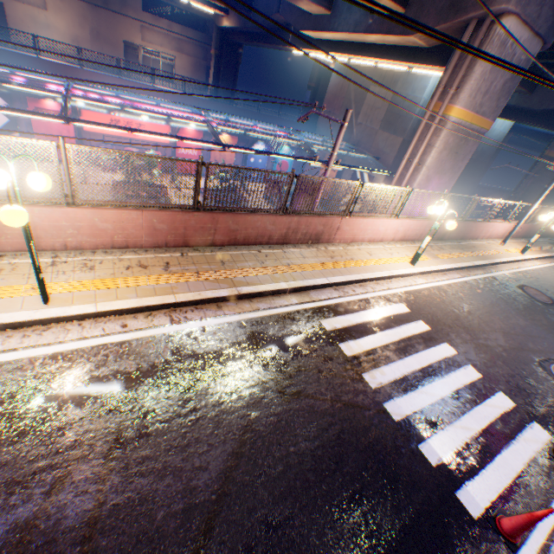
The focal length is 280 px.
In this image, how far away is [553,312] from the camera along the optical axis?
10.6 meters

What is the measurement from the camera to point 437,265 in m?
10.8

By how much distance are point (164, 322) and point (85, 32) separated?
46.3 meters

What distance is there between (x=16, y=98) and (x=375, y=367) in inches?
1152

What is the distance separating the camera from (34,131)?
21.5m

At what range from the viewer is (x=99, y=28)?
3369 centimetres

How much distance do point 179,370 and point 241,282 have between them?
2628 mm

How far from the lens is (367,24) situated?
1335 cm

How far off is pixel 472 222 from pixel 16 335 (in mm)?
17151

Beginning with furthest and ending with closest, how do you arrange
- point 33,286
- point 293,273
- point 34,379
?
point 293,273 → point 33,286 → point 34,379

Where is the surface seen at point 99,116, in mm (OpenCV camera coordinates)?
(-14379, -13043, 22500)

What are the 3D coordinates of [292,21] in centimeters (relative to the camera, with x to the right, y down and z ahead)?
(100, -1681, 1820)

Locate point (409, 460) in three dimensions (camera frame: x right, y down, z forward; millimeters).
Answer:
(2124, 2946, 4457)

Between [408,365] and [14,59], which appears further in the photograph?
[14,59]

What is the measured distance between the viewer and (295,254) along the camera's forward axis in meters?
8.53

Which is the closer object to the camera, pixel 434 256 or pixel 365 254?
pixel 365 254

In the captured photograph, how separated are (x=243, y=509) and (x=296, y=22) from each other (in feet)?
79.1

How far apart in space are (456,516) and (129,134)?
2992 cm

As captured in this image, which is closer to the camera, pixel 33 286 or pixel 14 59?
pixel 33 286

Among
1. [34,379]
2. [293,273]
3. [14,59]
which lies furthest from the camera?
[14,59]

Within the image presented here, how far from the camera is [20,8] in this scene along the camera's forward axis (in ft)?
99.0

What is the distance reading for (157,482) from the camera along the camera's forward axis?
3406 mm

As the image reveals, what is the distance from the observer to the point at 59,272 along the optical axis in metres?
5.46
